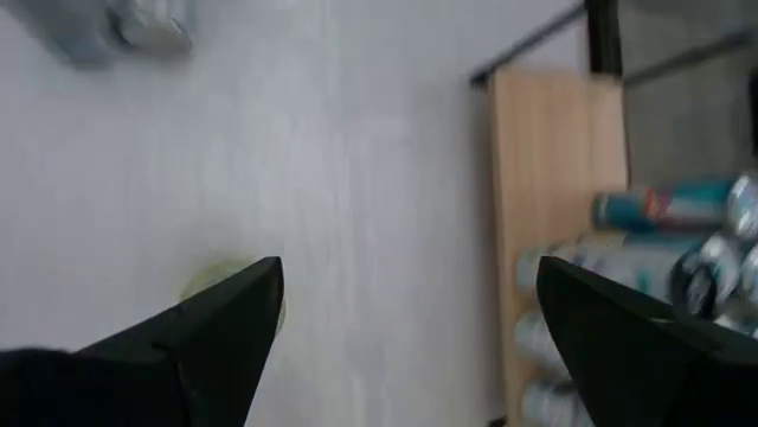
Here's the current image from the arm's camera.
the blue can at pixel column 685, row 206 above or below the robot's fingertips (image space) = above
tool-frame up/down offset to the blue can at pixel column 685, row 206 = down 0.07 m
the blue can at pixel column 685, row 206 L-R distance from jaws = right 0.29 m
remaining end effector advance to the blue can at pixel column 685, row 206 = 0.25 m
